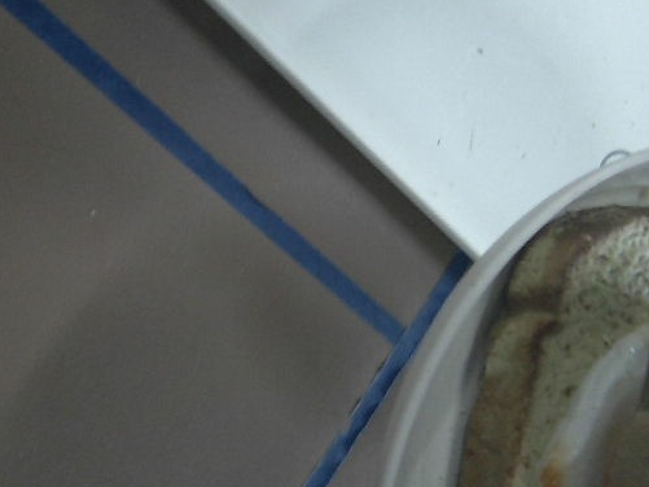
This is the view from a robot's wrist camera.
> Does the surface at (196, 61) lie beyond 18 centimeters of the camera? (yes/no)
yes
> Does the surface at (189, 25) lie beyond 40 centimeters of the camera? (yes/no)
no
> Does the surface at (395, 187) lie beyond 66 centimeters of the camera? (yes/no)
no
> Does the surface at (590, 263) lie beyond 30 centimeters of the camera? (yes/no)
no
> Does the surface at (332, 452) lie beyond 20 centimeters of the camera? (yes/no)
yes
